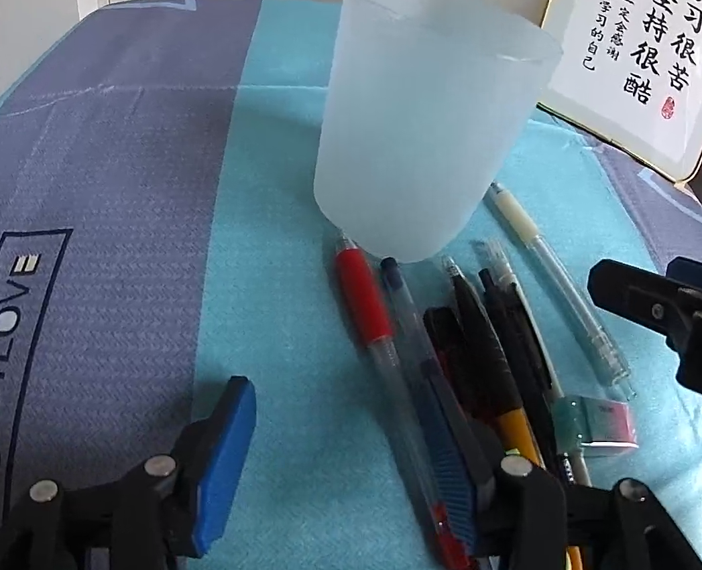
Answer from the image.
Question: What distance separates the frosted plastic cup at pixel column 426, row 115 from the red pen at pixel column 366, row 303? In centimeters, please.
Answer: 6.8

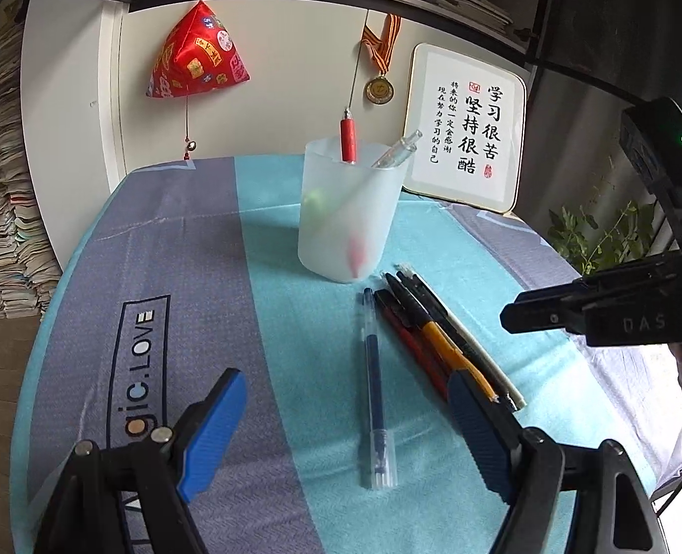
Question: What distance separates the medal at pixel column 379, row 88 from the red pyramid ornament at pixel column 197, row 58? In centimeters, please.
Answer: 40.4

